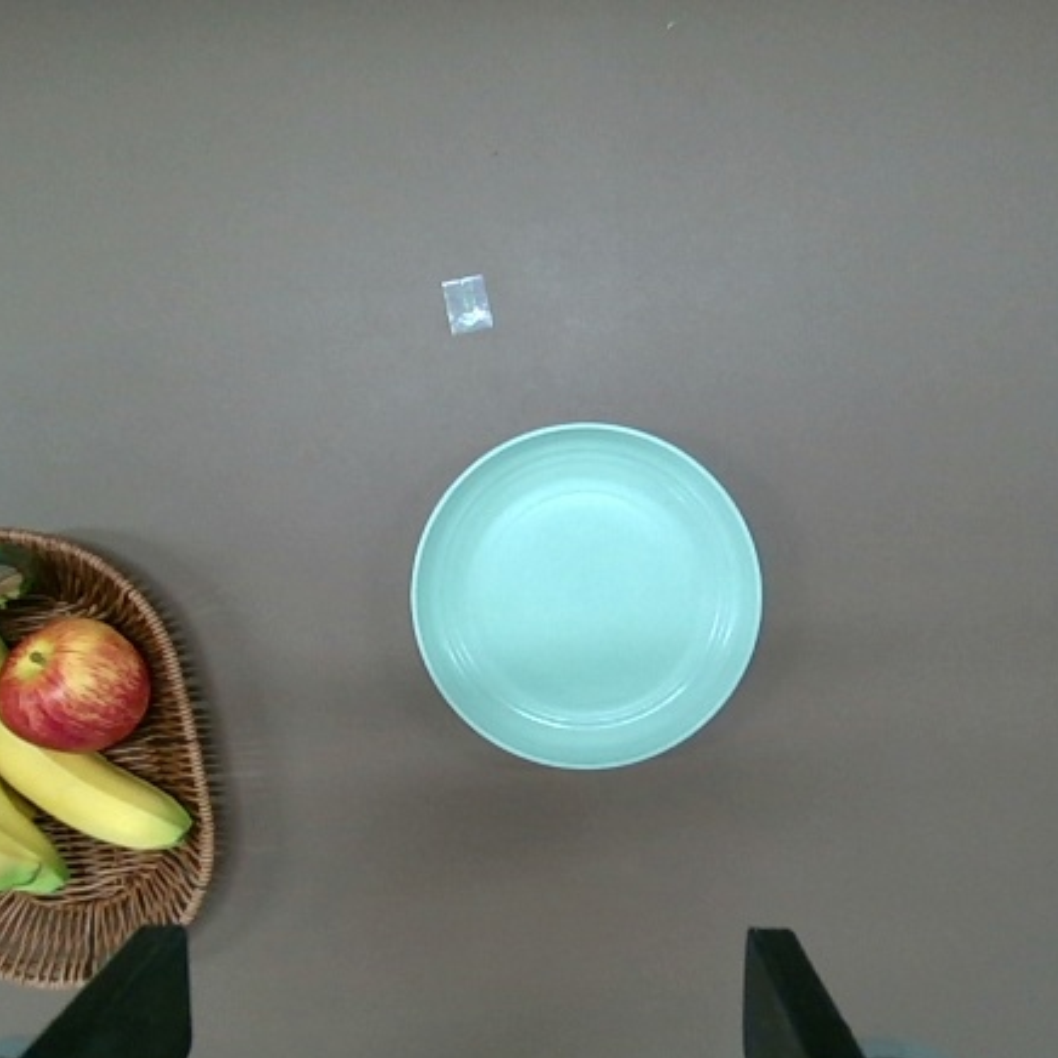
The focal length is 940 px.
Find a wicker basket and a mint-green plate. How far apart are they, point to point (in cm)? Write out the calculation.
Wicker basket: at (40, 940), depth: about 57.8 cm
Mint-green plate: at (588, 595), depth: about 55.0 cm
Difference in the image plane: about 39.9 cm
Depth difference = 57.8 - 55.0 = 2.8 cm
Distance = sqrt(difference in the image plane^2 + depth difference^2) = sqrt(39.9^2 + 2.8^2) = 40.0 cm
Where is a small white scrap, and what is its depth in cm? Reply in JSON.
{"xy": [464, 292], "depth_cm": 53.3}
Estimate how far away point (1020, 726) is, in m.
0.56
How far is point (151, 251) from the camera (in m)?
0.54
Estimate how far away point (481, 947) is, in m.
0.59
